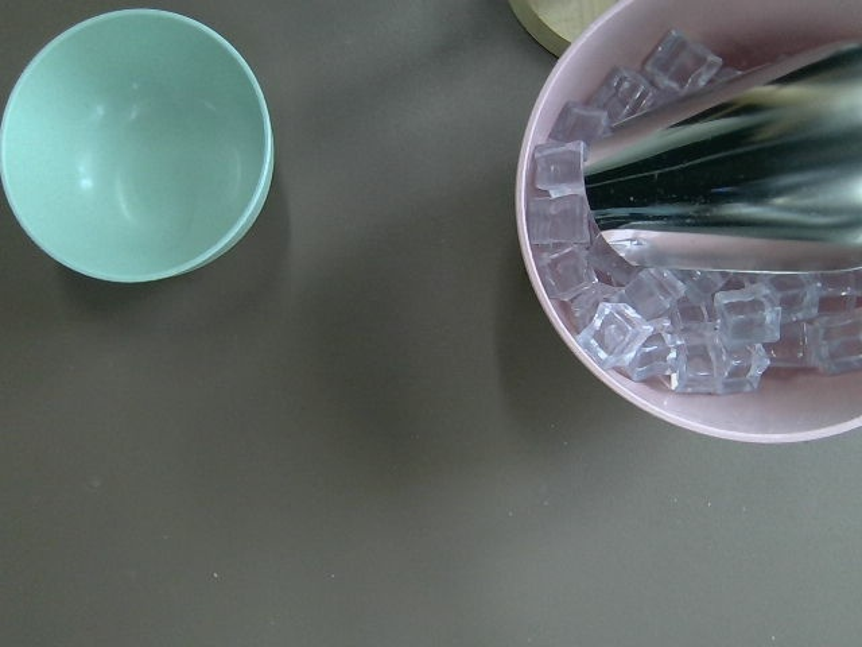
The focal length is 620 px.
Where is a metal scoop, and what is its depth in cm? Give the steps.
Location: (737, 175)
Edges: (723, 81), (723, 268)
Apparent size = 268 - 81 = 187 px
Physical size ~ 8.1 cm
Depth = focal length * physical size / apparent size = 620 * 8.1 / 187 = 26.9 cm
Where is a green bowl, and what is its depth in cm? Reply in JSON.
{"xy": [136, 131], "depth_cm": 34.6}
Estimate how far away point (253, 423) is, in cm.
35.0
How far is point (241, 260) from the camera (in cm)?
35.5
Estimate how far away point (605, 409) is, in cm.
34.6
